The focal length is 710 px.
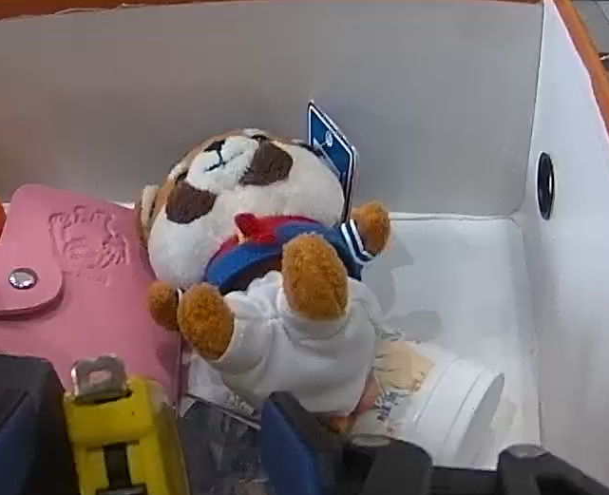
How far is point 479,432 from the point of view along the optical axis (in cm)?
21.1

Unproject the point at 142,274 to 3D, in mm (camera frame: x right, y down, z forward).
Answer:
(-58, 10, 255)

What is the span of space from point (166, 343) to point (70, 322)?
0.03 meters

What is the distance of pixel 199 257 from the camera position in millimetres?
221

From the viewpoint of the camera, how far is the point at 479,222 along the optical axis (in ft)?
0.98

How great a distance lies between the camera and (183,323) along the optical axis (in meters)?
0.18

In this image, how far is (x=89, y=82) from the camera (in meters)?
0.27

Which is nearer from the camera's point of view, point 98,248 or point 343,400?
point 343,400

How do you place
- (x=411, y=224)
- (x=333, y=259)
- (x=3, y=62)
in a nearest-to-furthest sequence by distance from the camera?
(x=333, y=259) < (x=3, y=62) < (x=411, y=224)

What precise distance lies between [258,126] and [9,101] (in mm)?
107

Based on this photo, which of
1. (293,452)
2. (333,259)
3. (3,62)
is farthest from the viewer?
(3,62)

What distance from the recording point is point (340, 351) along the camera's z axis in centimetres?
18.4

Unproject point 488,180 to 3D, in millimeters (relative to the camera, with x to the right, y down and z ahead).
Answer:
(76, -26, 286)

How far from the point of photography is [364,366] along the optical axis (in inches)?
7.54

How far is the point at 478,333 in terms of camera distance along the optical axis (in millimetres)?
263

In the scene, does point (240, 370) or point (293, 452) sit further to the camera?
point (240, 370)

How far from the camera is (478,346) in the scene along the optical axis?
0.848 ft

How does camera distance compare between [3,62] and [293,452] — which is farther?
[3,62]

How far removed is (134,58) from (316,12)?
7.3cm

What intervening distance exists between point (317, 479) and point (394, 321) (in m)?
0.18

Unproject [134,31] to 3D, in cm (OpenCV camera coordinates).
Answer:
(-6.1, -8.0, 25.2)

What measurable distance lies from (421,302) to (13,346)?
0.15m

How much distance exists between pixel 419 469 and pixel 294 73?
191 mm
